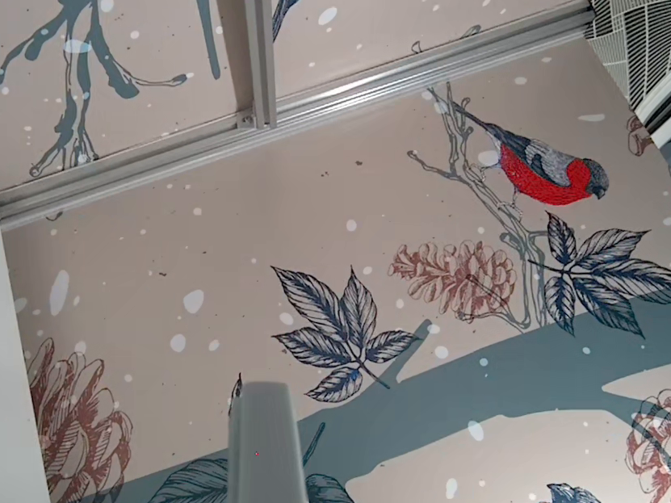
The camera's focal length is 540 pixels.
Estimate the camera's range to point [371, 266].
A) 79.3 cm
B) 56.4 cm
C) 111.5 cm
A) 79.3 cm
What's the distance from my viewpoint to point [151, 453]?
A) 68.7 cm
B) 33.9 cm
A) 68.7 cm
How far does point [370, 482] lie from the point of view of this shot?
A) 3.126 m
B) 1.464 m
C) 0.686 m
C) 0.686 m
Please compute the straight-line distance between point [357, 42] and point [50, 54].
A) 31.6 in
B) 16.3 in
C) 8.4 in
B) 16.3 in
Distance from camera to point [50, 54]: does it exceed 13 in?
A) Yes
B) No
A) Yes
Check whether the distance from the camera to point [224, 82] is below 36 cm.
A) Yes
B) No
B) No
